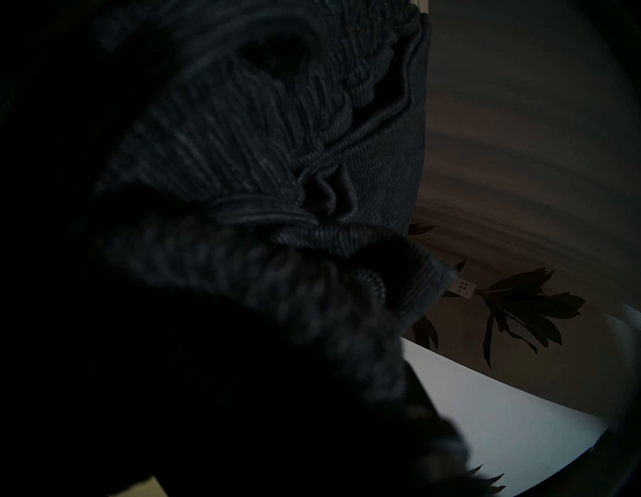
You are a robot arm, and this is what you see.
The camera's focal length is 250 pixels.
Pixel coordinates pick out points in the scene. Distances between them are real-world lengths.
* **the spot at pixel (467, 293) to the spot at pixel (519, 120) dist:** 29 in
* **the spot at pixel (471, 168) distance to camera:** 33 in
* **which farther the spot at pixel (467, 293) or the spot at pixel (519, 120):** The spot at pixel (467, 293)
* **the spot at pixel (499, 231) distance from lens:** 39 in
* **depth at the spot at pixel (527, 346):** 40 in
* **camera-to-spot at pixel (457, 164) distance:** 33 in
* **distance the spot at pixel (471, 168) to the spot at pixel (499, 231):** 15 in
